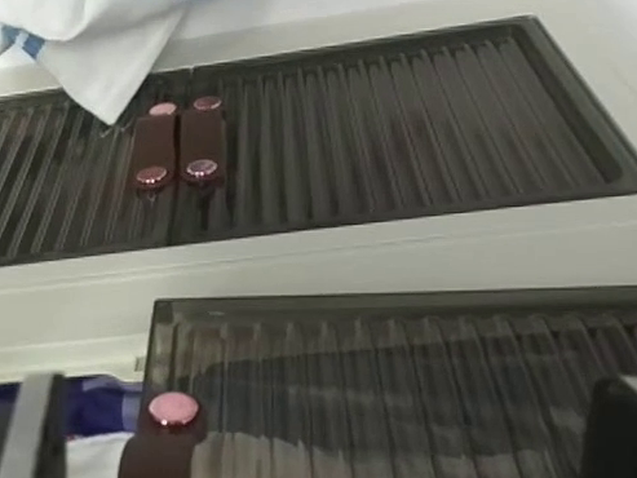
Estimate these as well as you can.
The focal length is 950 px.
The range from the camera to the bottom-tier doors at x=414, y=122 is 48.7 cm.
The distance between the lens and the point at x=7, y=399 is 36.4 cm.
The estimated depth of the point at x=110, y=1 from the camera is 49.9 cm.
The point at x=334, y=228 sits 40.8 cm from the camera.
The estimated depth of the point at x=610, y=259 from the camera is 37.1 cm.
